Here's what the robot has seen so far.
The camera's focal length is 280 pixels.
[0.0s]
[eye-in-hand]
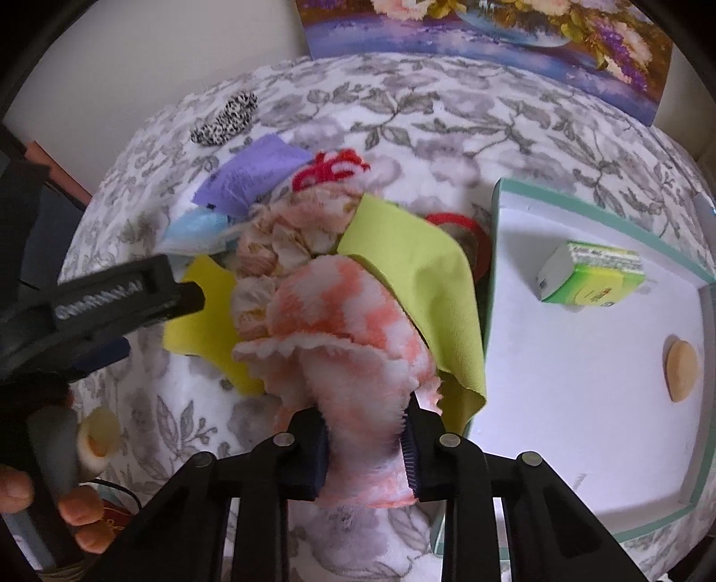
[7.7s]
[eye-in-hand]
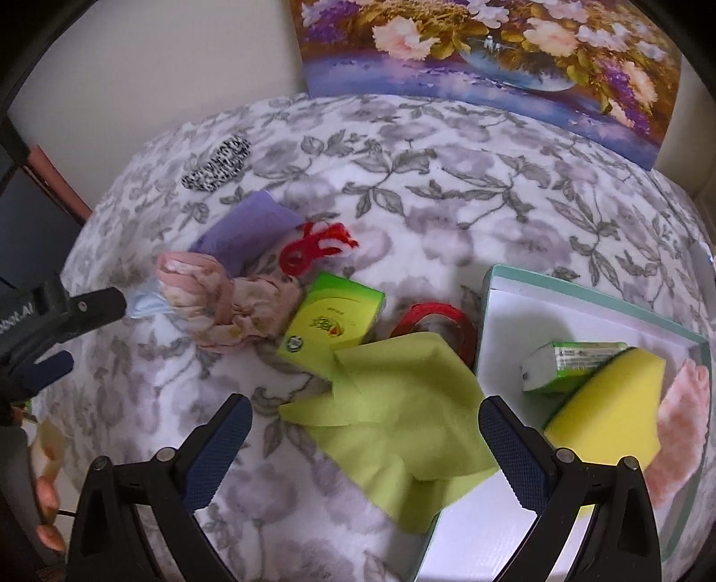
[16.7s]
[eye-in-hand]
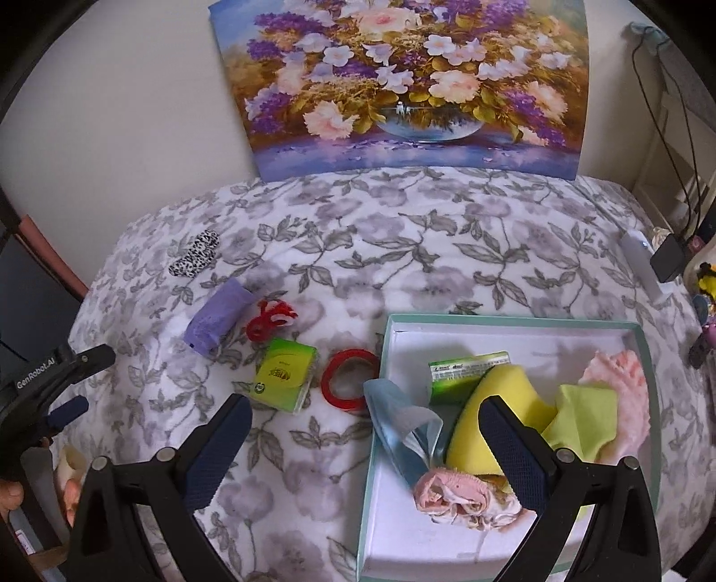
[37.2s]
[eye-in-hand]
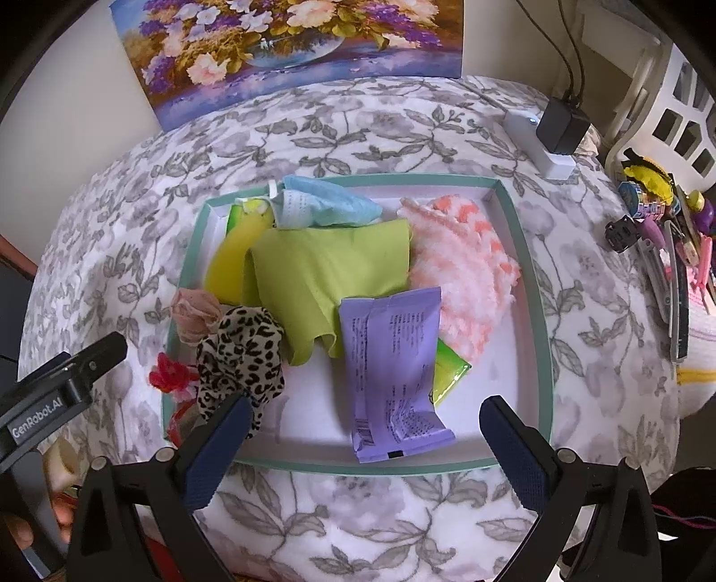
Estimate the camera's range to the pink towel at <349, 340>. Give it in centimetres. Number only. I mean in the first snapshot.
9.3
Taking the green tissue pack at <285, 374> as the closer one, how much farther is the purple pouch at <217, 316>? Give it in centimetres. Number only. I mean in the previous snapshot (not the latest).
3.7
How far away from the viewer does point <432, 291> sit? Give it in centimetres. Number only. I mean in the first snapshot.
14.6
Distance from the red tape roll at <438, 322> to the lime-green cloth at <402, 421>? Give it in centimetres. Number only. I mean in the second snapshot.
7.1
